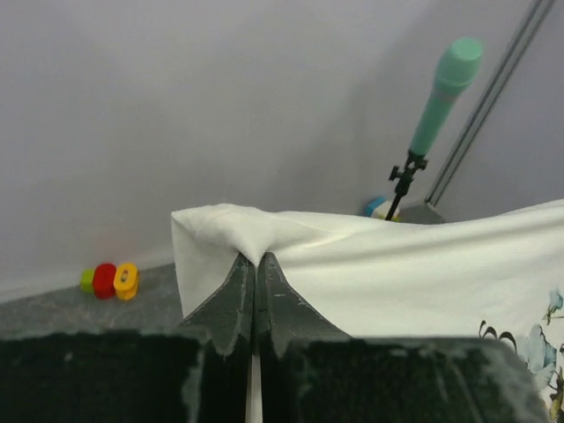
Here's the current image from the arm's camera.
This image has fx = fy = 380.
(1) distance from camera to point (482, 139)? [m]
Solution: about 0.952 m
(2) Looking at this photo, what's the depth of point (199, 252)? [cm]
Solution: about 15.8 cm
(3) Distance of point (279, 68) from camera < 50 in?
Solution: yep
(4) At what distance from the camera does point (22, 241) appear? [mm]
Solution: about 631 mm
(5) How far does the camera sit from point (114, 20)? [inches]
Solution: about 19.0 in
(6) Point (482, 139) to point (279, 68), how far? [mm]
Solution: about 589 mm
